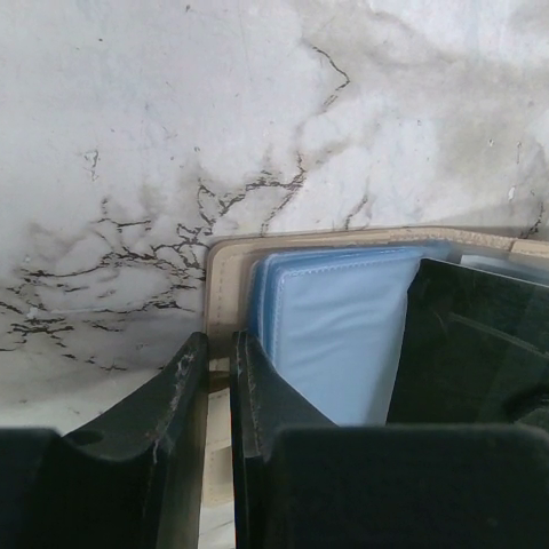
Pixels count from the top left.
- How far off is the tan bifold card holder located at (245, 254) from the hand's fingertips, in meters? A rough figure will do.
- about 0.03 meters
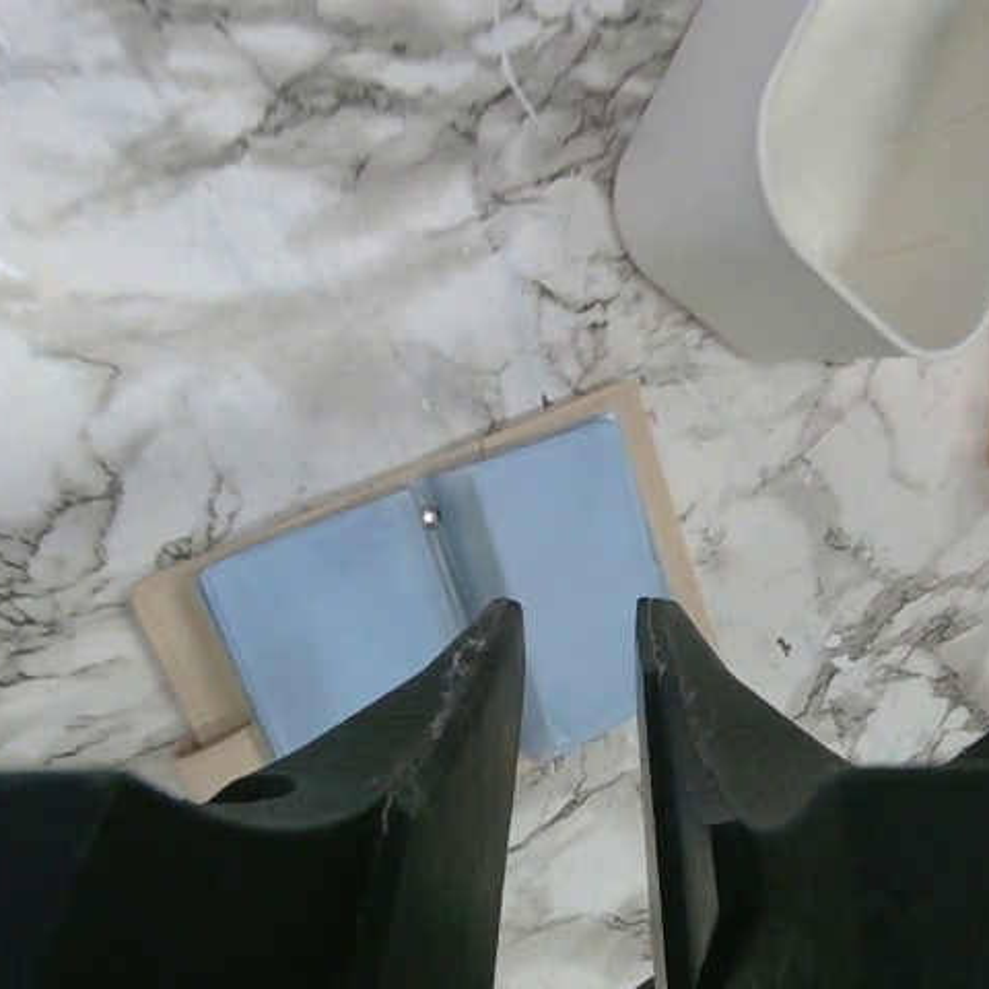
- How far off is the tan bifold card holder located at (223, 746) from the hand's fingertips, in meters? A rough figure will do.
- about 0.14 meters
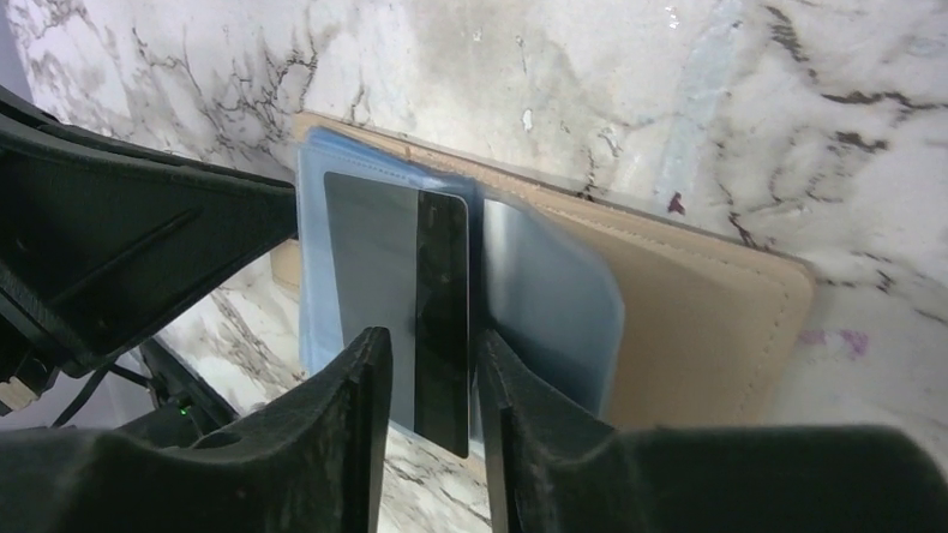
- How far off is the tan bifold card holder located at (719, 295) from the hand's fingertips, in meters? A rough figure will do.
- about 0.08 meters
